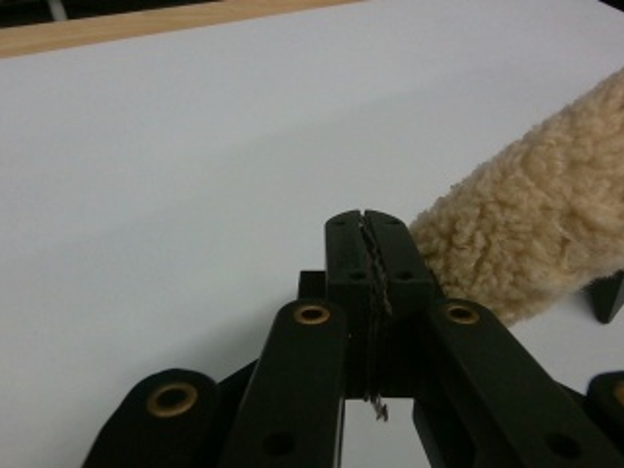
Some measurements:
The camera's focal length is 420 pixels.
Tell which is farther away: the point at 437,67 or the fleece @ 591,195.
The point at 437,67.
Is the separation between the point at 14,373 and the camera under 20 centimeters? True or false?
True.
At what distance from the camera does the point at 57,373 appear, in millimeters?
~150 millimeters.
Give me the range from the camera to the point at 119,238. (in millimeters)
~193 millimeters.
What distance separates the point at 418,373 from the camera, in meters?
~0.08 meters.
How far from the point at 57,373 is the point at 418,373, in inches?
~5 inches.
